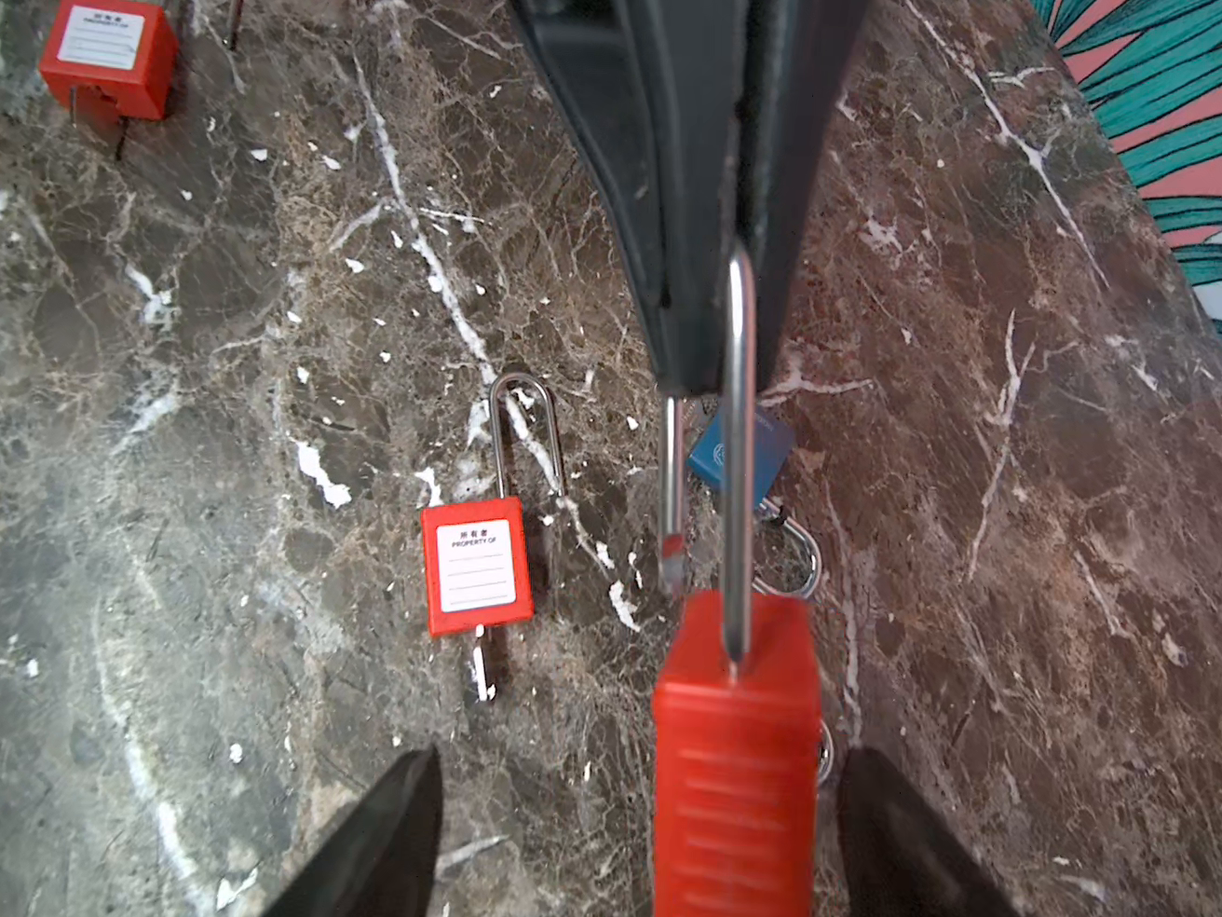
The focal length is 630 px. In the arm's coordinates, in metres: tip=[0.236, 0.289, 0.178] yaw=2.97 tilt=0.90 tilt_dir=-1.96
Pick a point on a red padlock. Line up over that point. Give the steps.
Red padlock: pixel (737, 777)
Where the gripper would land: (627, 782)
Offset right in the image ≈ 0.008 m
Offset up in the image ≈ 0.002 m
Image right, in the arm's axes = (cos(yaw), sin(yaw)) = (cos(2.97), sin(2.97)) = (-0.985, 0.171)
Image up, in the arm's axes = (-sin(yaw), cos(yaw)) = (-0.171, -0.985)
Move = offset right × image right + offset up × image up = 0.008 × (-0.985, 0.171) + 0.002 × (-0.171, -0.985) = (-0.008, -0.001) m
Goal = tip + move = (0.236, 0.289) + (-0.008, -0.001) = (0.228, 0.288) m
Distance to move = √((-0.008)² + (-0.001)²) = 0.008 m
Lined up before the move (within 0.02 m)? 0.008 < 0.02, so yes
